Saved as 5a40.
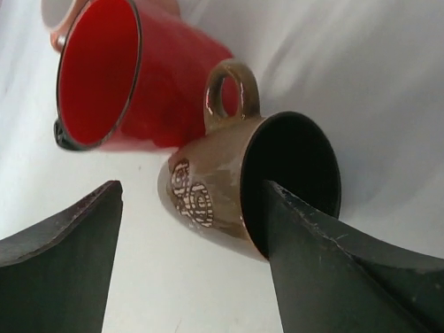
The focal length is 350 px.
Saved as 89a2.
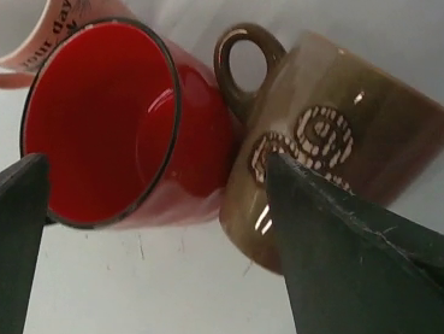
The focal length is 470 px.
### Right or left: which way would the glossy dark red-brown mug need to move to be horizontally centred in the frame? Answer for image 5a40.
Right.

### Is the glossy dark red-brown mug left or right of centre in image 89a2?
Left.

